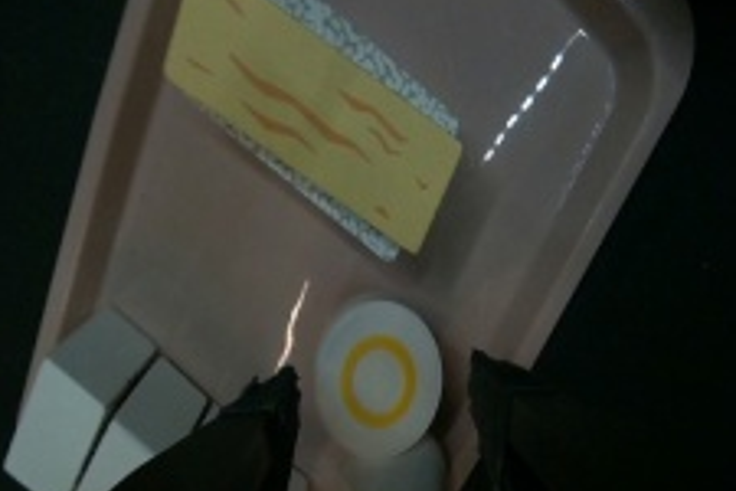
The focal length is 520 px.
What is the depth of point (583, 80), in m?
0.16
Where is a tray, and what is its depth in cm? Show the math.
Pixel: (557, 47)
Opposite edges: (107, 88), (547, 332)
Size in the image = √((547 - 107)² + (332 - 88)²) = 503 px
Real size ≈ 15.0 cm
Distance from the camera = focal length · real size / size in the image = 520 · 15.0 / 503 = 15.5 cm
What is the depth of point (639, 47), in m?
0.15
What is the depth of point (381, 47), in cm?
16.3
